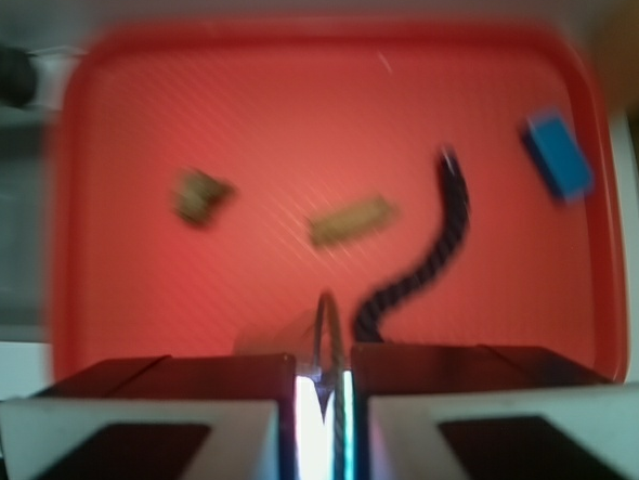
- depth from camera for point 219,26
- Approximately 10.4 in.
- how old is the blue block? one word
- Unknown
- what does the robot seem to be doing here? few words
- Reaching over a tray of small objects
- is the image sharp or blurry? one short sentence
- The image is blurry overall.
- So how far is point 538,43 from the brown rock at 199,195?
- Approximately 11.1 in.
